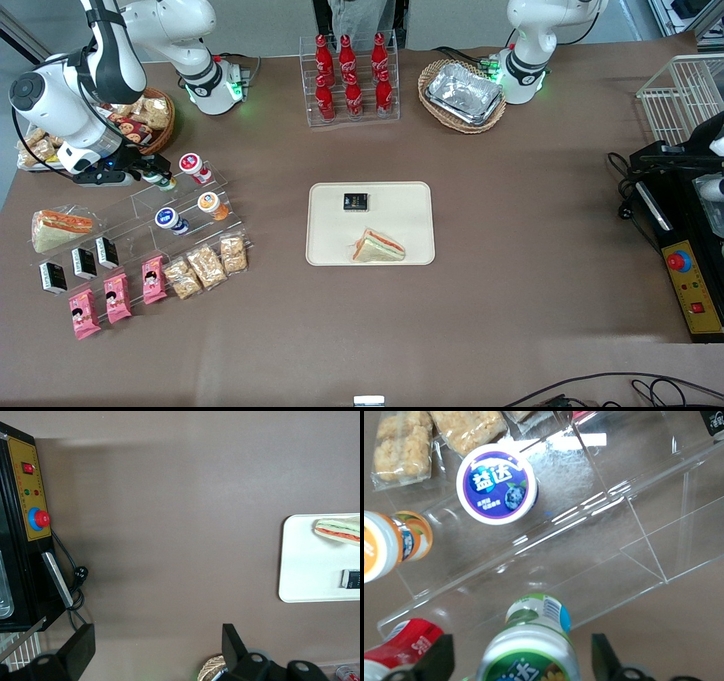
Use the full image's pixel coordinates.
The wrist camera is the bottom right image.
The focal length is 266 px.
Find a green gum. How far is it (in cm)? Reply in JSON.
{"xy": [528, 672], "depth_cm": 13.0}
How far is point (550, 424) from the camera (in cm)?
32.6
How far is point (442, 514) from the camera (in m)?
0.353
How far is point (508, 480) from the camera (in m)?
0.178
